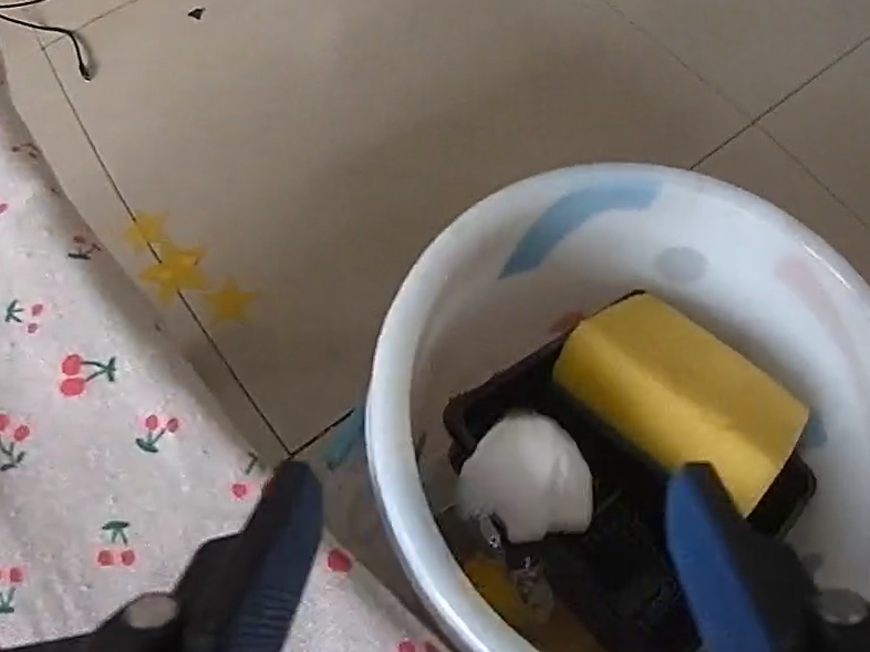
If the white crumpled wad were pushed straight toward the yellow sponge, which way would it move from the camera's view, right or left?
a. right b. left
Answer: a
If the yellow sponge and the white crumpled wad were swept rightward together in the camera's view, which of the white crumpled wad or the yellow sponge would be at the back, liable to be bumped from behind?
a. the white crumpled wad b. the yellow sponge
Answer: a
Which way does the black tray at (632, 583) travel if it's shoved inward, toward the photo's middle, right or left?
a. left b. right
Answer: a
